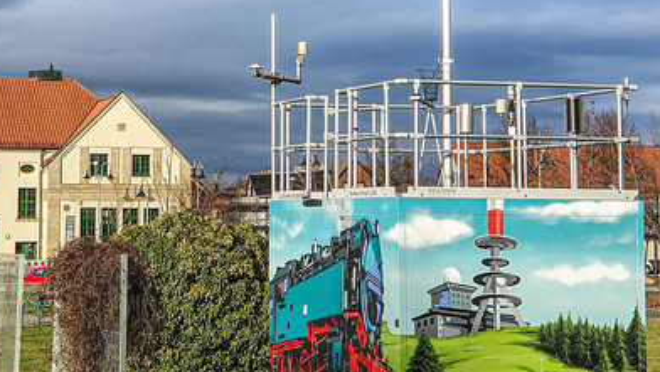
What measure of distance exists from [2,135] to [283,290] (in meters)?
53.7

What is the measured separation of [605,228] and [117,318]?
18.5 ft

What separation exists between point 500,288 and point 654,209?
130ft

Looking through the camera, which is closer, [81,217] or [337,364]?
[337,364]

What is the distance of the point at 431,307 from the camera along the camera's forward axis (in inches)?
541

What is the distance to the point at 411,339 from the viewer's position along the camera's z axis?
13673 mm

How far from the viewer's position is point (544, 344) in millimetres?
14010

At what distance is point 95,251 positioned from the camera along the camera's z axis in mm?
12853

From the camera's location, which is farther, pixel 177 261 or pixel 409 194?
pixel 177 261

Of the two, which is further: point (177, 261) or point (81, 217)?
point (81, 217)

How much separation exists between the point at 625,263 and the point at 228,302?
598 cm

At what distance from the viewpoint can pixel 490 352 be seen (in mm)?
13824

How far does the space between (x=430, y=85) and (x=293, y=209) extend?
2.84 meters

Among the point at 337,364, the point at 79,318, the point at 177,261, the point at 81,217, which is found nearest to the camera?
the point at 79,318

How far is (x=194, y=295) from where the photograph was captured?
17.7m

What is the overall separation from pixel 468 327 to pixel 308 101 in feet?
13.6

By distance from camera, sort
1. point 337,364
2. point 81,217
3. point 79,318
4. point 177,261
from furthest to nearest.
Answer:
point 81,217
point 177,261
point 337,364
point 79,318

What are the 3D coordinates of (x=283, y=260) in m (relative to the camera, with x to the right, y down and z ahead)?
(-0.62, 0.99, 16.42)

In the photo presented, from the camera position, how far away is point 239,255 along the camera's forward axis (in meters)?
18.1

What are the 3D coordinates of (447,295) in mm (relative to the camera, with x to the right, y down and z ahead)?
(1281, 1203, 13801)

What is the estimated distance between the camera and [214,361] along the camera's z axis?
17727 millimetres

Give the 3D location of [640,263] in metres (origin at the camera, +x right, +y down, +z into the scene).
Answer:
(3.54, 0.88, 14.50)

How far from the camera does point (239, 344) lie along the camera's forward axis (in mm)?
17779
